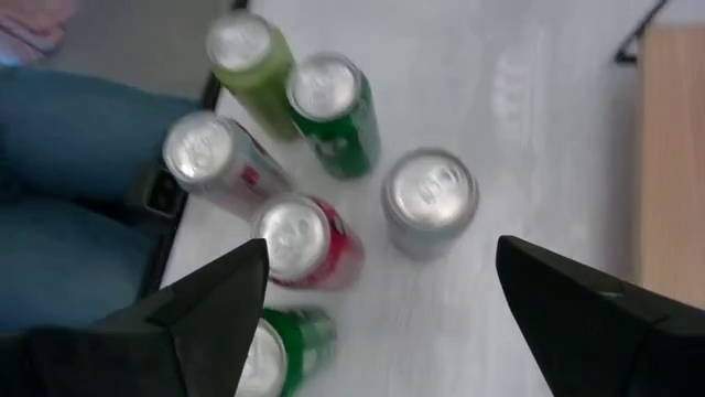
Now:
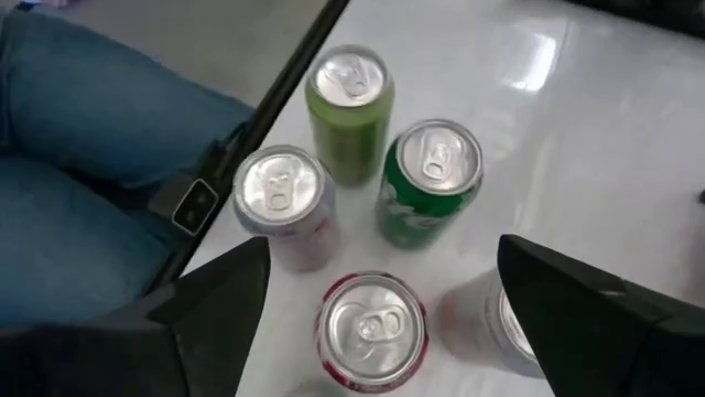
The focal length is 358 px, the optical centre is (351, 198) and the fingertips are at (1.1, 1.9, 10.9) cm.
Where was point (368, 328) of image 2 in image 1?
[287, 237]
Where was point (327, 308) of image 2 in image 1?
[254, 230]
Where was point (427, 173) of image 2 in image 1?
[318, 104]
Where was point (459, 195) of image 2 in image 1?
[349, 113]
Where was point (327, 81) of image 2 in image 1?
[226, 52]
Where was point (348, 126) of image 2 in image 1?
[258, 86]
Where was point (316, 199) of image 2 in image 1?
[231, 151]
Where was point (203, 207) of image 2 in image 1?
[172, 192]
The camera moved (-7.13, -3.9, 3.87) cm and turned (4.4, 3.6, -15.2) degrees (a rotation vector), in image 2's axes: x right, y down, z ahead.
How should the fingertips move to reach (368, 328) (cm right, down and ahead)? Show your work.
Same point in image 1: (287, 237)
Lens distortion: small
Without the rotation = (287, 237) rotated by (-4.4, -3.6, 15.2) degrees = (251, 244)
Disparity in x = 251 - 368 = -117 px
Pixels from centre = 251 - 351 = -100 px
Depth = (focal length * move right - pixels from centre * move ahead) / disparity = (358 * (-7.13) - (-100) * 3.87) / (-117) = (-2552.54 - (-387)) / (-117) = -2165.54 / (-117) = 18.5 cm
Right of the camera = (x - centre x) * depth / focal length = (368 - 351) * 18.5 / 358 = 0.9 cm
Down from the camera = (y - centre y) * depth / focal length = (328 - 198) * 18.5 / 358 = 6.7 cm
From the fingertips = (right, down, depth) - fingertips = (0.9, 6.7, 18.5) - (1.1, 1.9, 10.9) = (-0.2, 4.8, 7.6) cm
Between the fingers? no
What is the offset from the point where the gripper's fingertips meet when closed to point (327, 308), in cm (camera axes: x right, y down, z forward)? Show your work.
Same point in image 1: (254, 230)
Lens distortion: small
Without the rotation = (254, 230) rotated by (-4.4, -3.6, 15.2) degrees = (220, 228)
Disparity in x = 220 - 327 = -107 px
Pixels from centre = 220 - 351 = -131 px
Depth = (focal length * move right - pixels from centre * move ahead) / disparity = (358 * (-7.13) - (-131) * 3.87) / (-107) = (-2552.54 - (-506.97)) / (-107) = -2045.57 / (-107) = 19.1 cm
Right of the camera = (x - centre x) * depth / focal length = (327 - 351) * 19.1 / 358 = -1.3 cm
Down from the camera = (y - centre y) * depth / focal length = (308 - 198) * 19.1 / 358 = 5.9 cm
From the fingertips = (right, down, depth) - fingertips = (-1.3, 5.9, 19.1) - (1.1, 1.9, 10.9) = (-2.4, 4.0, 8.2) cm
Between the fingers? no
